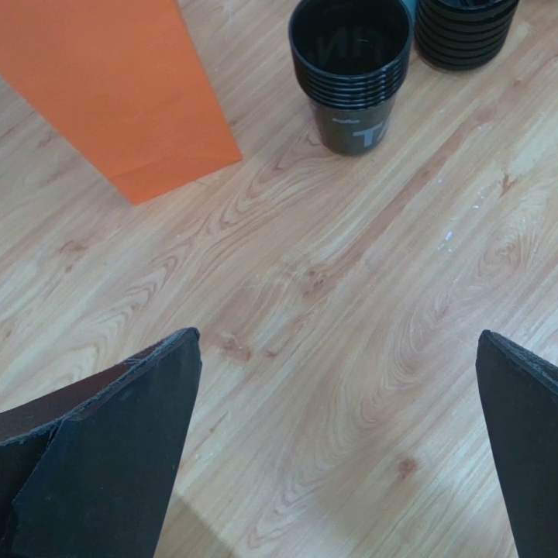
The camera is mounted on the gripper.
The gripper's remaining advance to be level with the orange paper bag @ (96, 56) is 22.7cm.
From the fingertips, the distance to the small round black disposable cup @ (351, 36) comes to 34.4cm.
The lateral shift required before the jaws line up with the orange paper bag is 15.4cm to the left.
